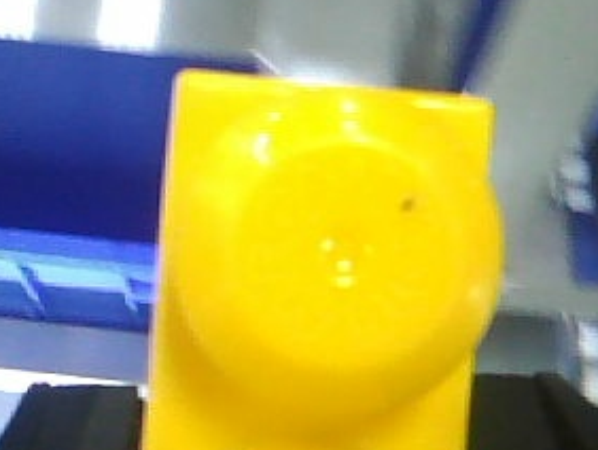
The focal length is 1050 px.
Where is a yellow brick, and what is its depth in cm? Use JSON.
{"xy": [325, 340], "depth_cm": 8.6}
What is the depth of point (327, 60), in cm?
32.2
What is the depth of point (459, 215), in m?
0.09
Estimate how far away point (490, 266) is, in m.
0.09
